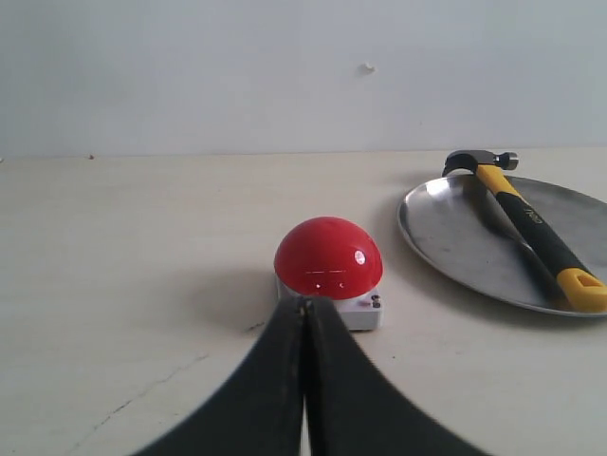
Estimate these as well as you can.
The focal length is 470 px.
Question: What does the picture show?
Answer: It shows a light table with a red dome button on a pale base and a hammer resting on a round grey plate.

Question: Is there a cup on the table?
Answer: No, there's no cup.

Question: Find the distance between the plate at column 454, row 238 and the camera. No need to be exact.
Answer: The plate at column 454, row 238 sits about 49 centimetres away.

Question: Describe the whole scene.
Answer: A big red dome-shaped button on a pale square base sits on a light wooden table. To its right, a hammer with a yellow and black handle lies on a round grey metal plate or pan. A dark gripper part reaches in from the bottom, and a plain pale wall is behind the table.

Question: what's the real distance the red button at column 328, row 256 to the surface at column 207, row 138
No need to be exact.
Answer: They're about 38 centimetres apart.

